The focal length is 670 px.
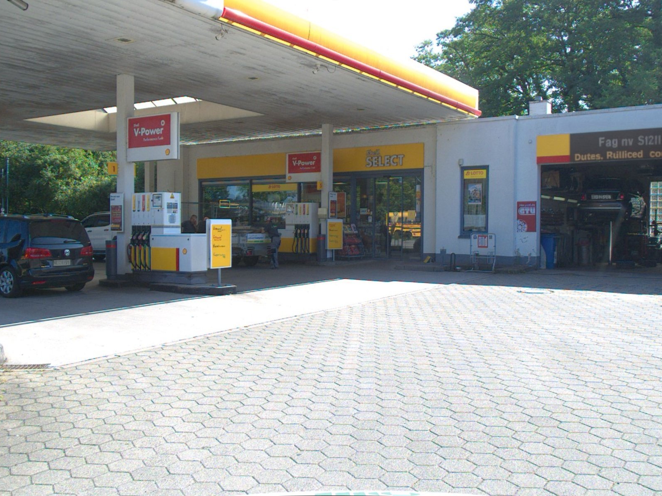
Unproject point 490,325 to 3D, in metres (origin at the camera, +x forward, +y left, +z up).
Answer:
(10.04, -2.39, -1.11)

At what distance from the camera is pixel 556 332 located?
30.9 feet

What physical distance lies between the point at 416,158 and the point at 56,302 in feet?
43.8

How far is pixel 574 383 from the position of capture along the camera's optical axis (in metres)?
6.57

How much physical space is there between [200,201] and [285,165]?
4711 millimetres

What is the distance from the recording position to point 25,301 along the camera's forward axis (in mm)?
12647

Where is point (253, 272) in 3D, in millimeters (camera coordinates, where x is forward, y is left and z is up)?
(19641, 2284, -687)

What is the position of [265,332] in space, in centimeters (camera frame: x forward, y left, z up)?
(956, 93, -116)

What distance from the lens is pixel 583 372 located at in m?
7.07

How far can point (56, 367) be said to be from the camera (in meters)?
7.59

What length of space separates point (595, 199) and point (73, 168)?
26.2 metres

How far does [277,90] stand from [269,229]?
529cm

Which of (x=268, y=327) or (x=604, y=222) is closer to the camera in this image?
(x=268, y=327)

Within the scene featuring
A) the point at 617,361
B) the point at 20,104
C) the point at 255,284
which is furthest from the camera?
the point at 20,104

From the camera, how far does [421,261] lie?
71.9 feet

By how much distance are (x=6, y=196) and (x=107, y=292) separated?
2484 cm

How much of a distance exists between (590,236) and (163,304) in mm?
18681

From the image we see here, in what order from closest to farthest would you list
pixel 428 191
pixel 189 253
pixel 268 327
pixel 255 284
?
pixel 268 327 < pixel 189 253 < pixel 255 284 < pixel 428 191

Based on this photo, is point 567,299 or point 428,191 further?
point 428,191

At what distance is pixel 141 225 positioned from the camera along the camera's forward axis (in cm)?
1531

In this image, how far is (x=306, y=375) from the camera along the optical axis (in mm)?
6952

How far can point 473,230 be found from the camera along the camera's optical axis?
70.0ft

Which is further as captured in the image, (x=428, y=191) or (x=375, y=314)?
(x=428, y=191)
